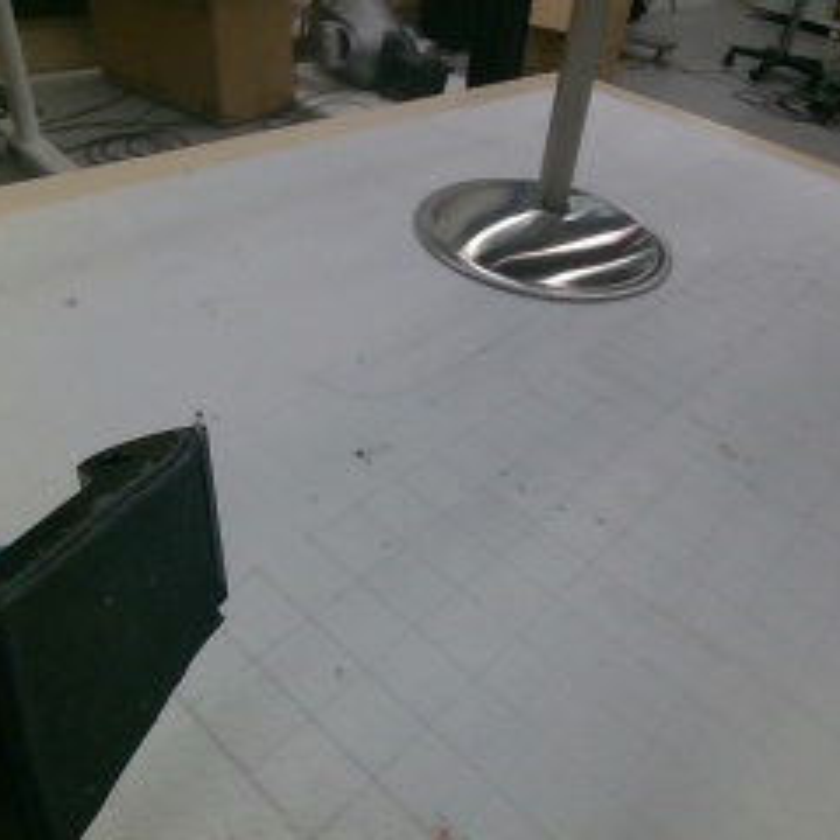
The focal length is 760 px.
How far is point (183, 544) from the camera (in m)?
0.077
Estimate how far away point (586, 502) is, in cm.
27.8
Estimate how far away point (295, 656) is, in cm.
21.2
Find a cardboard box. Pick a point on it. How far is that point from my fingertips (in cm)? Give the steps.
Where the fingertips would meet: pixel (566, 469), depth ~ 11.4 cm
Cardboard box: pixel (197, 54), depth ~ 205.4 cm
Ahead = object depth - fingertip depth = 205.4 - 11.4 = 194.0 cm
Right of the fingertips ~ -83.6 cm
Down from the fingertips ~ -100.2 cm
Straight-line distance = sqrt(ahead**2 + right**2 + down**2) = sqrt(194.0**2 + (-83.6)**2 + (-100.2)**2) = 233.8 cm
